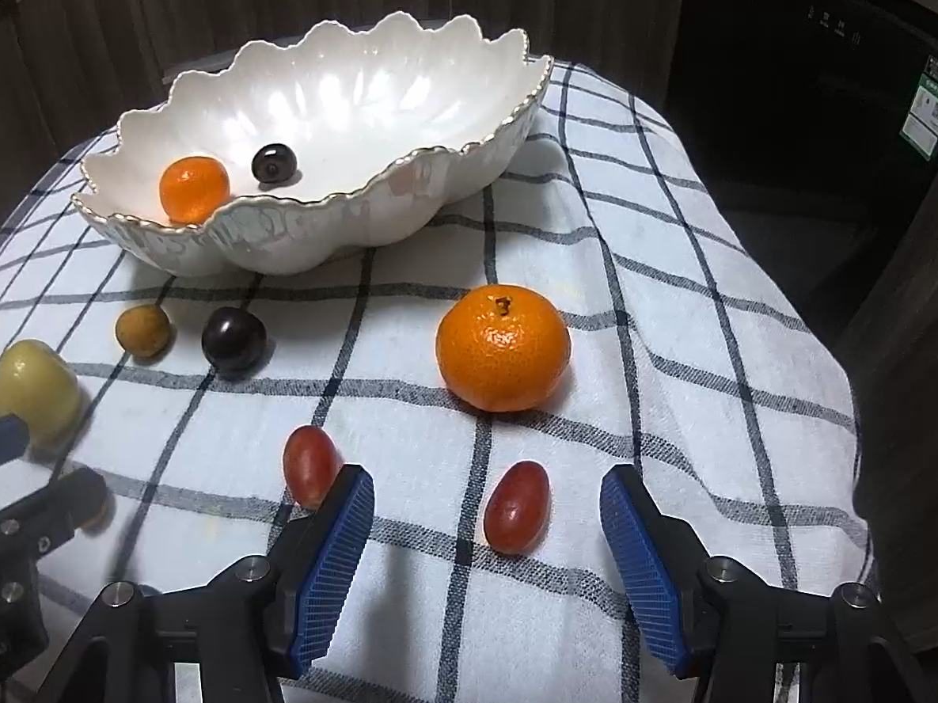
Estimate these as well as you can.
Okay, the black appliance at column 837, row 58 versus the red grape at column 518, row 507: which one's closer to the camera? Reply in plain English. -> Of the black appliance at column 837, row 58 and the red grape at column 518, row 507, the one in front from the camera's view is the red grape.
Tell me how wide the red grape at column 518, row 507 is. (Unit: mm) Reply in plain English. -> To grasp the red grape at column 518, row 507, the gripper must open about 19 mm.
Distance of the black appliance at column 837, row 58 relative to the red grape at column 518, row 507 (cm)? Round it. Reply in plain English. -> From the red grape at column 518, row 507 to the black appliance at column 837, row 58 it is 53 cm.
